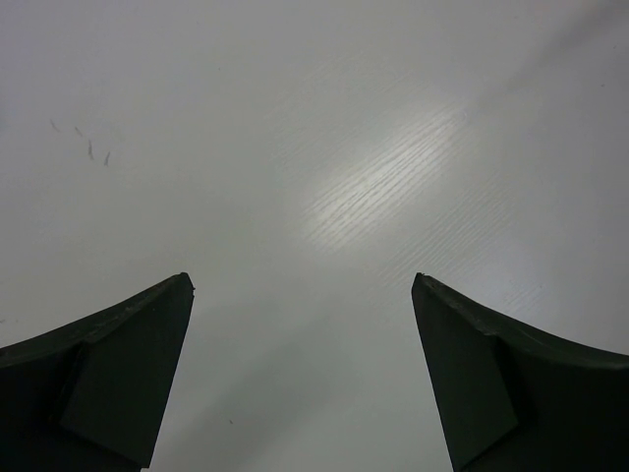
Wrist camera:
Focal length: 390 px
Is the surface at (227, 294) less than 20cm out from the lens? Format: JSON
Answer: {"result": false}
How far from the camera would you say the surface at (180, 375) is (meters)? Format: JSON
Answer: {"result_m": 0.338}
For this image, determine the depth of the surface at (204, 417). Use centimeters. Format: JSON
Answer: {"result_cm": 33.6}
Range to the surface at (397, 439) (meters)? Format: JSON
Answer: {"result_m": 0.344}
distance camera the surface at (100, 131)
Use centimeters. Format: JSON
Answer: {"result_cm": 34.9}
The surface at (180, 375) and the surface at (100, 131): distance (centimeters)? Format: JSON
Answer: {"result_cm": 23.2}
